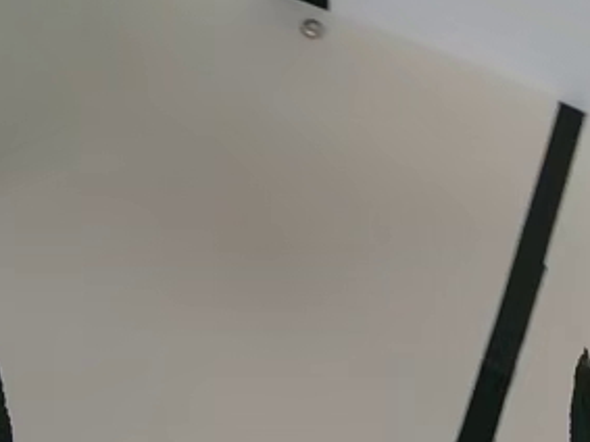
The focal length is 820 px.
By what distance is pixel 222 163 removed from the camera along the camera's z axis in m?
0.466

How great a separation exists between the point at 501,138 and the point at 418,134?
51mm

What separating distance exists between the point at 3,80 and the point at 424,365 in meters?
0.281

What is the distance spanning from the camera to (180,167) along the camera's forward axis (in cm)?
46.2

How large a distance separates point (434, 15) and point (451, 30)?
0.046ft

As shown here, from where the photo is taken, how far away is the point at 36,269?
426 mm

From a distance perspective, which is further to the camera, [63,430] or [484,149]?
[484,149]

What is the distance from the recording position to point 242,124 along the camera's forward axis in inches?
18.89

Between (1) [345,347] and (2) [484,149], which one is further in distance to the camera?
(2) [484,149]

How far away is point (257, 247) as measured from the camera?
1.455ft

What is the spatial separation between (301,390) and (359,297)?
6.1 centimetres

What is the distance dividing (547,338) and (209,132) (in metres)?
0.220

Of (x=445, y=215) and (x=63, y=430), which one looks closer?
(x=63, y=430)

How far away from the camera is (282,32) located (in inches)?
20.27

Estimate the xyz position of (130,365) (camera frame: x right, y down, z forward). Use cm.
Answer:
(-8.1, 7.2, 40.6)

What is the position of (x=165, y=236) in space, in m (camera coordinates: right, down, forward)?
(-0.068, 0.009, 0.442)

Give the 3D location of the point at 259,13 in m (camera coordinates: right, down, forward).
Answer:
(-0.021, -0.125, 0.519)

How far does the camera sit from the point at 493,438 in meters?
0.404

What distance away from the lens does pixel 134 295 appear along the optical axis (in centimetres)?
42.5

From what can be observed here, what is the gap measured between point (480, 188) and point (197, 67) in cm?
17.9

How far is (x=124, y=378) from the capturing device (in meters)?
0.403
